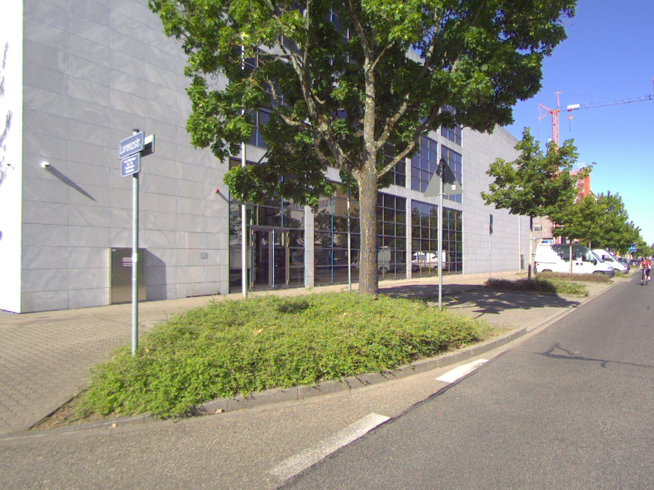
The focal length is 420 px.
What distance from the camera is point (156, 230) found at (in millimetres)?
14307

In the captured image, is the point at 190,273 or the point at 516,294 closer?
the point at 190,273

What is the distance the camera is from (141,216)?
13.9 meters

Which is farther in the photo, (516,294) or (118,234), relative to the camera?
(516,294)

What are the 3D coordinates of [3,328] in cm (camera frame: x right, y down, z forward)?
(-627, 156, 820)

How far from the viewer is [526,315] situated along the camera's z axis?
11430 mm

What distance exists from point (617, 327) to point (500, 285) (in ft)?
34.4

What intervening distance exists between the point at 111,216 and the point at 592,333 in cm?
1317

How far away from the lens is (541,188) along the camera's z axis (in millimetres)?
18331

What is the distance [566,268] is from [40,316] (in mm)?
30020

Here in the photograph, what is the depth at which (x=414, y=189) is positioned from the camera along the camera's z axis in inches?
1169

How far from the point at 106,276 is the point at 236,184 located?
512 cm

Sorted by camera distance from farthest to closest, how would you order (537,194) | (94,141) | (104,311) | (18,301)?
1. (537,194)
2. (94,141)
3. (18,301)
4. (104,311)

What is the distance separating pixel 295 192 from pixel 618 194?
45.8 metres

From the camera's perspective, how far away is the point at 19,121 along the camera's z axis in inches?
445

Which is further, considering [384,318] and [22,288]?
[22,288]

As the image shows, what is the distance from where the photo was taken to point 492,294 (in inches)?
665

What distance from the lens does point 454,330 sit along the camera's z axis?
289 inches

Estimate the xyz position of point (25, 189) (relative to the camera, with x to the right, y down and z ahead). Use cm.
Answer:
(-807, -142, 1136)

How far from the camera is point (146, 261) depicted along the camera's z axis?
46.0ft

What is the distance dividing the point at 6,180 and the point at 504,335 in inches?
525

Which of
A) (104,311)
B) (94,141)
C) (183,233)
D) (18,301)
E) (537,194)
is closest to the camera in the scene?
(104,311)

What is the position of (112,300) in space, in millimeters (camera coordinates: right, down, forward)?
(-6633, 1665, 13098)
